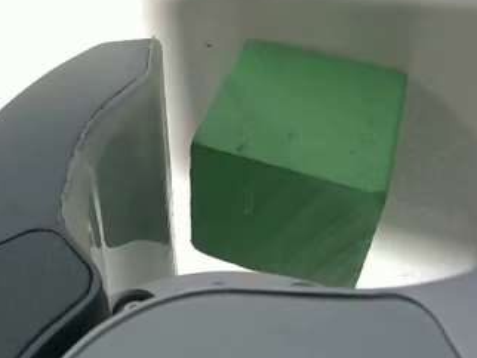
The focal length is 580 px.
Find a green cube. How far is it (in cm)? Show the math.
Location: (297, 138)
Edges: (192, 141), (388, 181)
Apparent size = √((388 - 192)² + (181 - 141)²) = 200 px
True size ≈ 4.0 cm
Distance from the camera = focal length · true size / apparent size = 580 · 4.0 / 200 = 11.6 cm
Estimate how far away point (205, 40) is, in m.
0.155
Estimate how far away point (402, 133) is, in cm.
14.8
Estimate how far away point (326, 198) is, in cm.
11.7
